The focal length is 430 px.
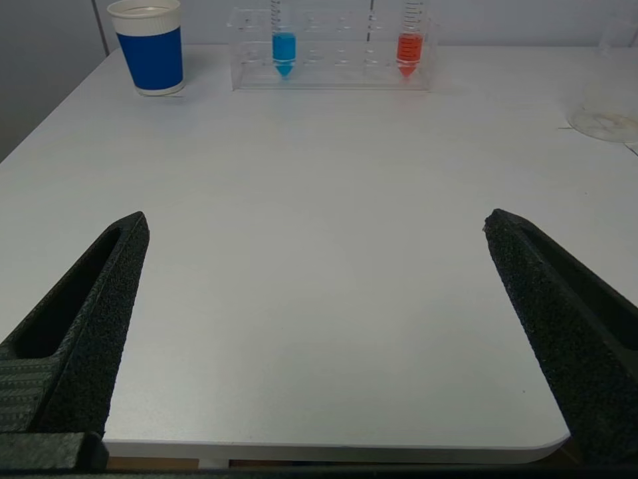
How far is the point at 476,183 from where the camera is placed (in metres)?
0.376

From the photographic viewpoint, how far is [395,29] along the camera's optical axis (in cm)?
64.1

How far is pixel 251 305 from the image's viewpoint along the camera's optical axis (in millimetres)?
268

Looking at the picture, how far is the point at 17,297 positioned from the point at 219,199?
6.23 inches

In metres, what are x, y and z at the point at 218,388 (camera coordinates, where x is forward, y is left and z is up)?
(0.225, 0.053, -0.079)

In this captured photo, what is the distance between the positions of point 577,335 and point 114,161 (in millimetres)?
397

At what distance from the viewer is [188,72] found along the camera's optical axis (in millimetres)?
560

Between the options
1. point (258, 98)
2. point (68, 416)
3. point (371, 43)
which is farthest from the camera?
point (371, 43)

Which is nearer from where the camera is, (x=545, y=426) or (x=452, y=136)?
(x=545, y=426)

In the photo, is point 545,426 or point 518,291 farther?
point 545,426

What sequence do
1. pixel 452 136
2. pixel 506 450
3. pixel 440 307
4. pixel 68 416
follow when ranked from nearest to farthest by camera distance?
pixel 68 416
pixel 506 450
pixel 440 307
pixel 452 136

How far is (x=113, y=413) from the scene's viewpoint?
0.211 metres

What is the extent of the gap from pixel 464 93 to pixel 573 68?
0.194 metres

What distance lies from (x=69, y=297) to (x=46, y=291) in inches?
9.01

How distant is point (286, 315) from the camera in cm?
26.3

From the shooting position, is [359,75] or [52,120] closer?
[52,120]

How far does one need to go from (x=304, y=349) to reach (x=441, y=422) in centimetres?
7.9

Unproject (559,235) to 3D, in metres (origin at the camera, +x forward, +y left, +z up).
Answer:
(0.329, -0.177, 0.003)

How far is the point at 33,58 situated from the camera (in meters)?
0.693

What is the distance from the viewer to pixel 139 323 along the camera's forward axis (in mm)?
254

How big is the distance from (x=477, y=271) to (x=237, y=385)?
17.6 cm

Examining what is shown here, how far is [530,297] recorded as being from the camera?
103mm

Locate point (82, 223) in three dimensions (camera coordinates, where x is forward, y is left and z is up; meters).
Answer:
(0.321, 0.185, 0.013)
